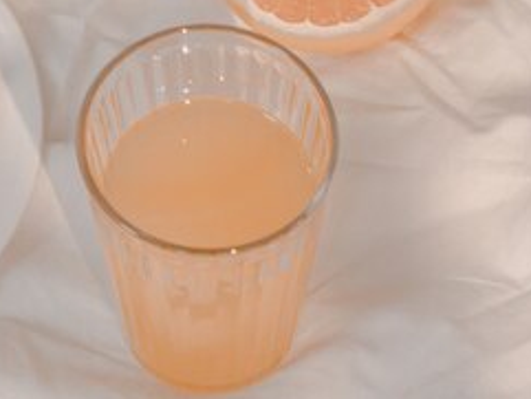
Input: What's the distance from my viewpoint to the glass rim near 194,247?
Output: 81.3 cm
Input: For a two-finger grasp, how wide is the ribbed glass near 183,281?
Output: 7.7 cm
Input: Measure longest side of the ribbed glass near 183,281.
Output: 12.3 cm
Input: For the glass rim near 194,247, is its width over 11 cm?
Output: no
